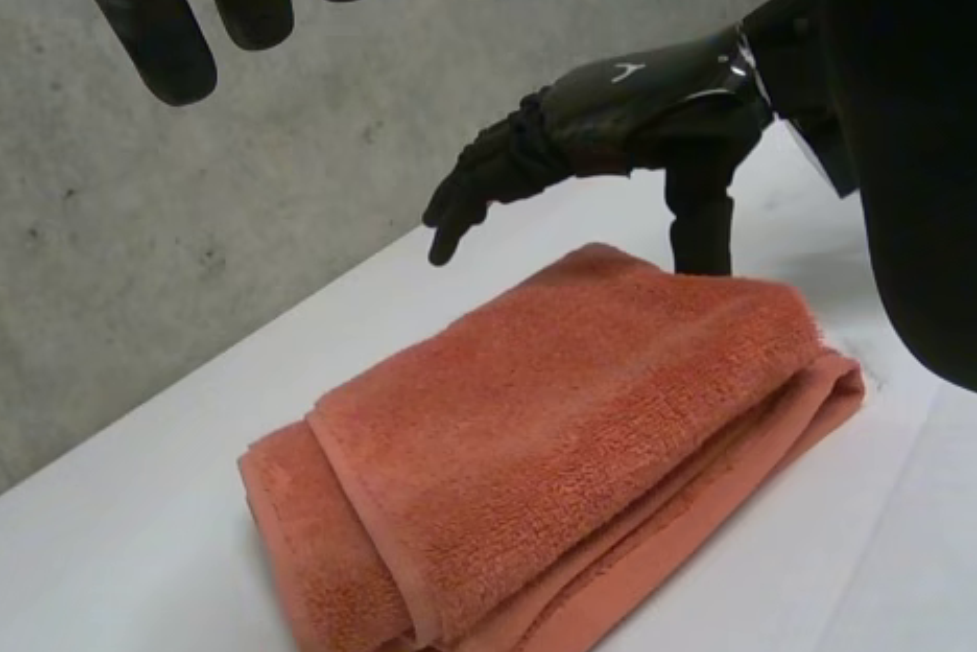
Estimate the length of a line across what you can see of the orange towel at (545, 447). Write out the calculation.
True size ≈ 21.5 cm
Edges: (300, 650), (750, 280)
Size in the image = √((750 - 300)² + (650 - 280)²) = 583 px
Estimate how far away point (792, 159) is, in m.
0.63
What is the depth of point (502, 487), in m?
0.27
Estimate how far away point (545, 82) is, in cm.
99.6
